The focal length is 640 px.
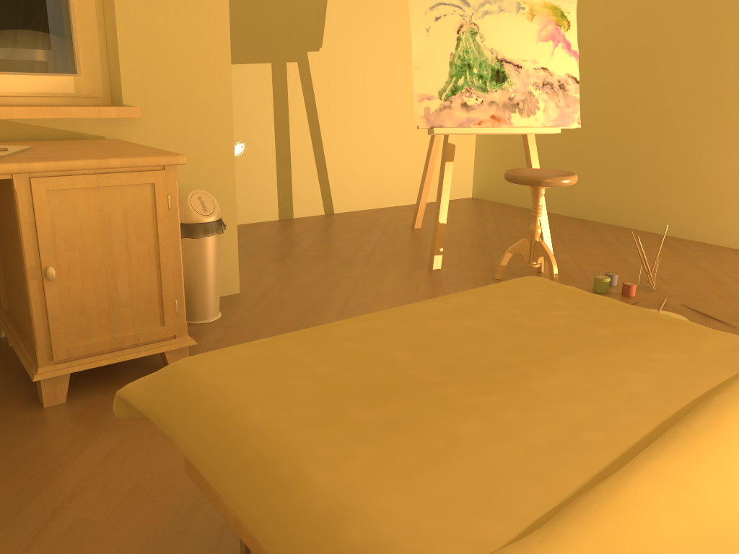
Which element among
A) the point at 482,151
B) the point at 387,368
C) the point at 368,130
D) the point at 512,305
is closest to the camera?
the point at 387,368

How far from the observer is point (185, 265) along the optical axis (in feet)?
8.21

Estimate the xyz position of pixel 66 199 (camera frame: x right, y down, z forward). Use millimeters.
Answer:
(-846, -217, 1789)

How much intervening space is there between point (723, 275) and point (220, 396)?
10.6 ft

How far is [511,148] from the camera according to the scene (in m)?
5.36

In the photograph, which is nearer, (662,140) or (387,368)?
(387,368)

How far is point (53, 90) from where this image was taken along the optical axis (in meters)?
2.42

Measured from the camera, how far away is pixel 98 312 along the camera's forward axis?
1918 mm

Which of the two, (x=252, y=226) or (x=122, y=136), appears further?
(x=252, y=226)

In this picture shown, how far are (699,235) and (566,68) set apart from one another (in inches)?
60.4

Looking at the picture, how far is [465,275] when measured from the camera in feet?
10.9

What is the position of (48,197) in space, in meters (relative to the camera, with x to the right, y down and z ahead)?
(-0.88, -0.22, 1.76)

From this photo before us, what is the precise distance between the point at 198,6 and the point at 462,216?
279 centimetres

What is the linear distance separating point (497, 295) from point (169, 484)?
93cm

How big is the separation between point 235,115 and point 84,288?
261 centimetres

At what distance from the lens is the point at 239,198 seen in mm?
4397

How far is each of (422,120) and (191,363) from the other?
2.37m

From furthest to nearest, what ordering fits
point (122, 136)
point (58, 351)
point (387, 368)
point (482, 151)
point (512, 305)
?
point (482, 151)
point (122, 136)
point (58, 351)
point (512, 305)
point (387, 368)

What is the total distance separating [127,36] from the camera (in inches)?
95.2

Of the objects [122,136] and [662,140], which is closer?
[122,136]

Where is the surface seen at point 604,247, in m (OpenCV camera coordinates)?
(1.48, -0.19, 4.03)

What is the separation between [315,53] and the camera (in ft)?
14.7

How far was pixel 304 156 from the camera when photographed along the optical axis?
4.64 metres
